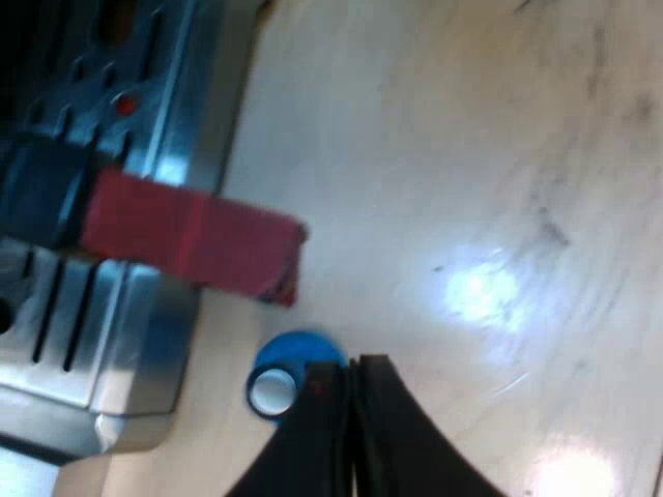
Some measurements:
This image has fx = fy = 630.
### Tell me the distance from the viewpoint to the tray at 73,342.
Its depth is about 28.4 cm.

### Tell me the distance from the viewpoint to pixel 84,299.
Its depth is about 28.5 cm.

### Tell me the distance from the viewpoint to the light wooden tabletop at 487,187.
Its depth is about 32.4 cm.

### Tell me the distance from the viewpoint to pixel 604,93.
Its depth is about 32.3 cm.

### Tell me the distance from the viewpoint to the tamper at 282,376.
Its depth is about 25.6 cm.

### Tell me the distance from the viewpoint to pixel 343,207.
Its depth is about 33.2 cm.

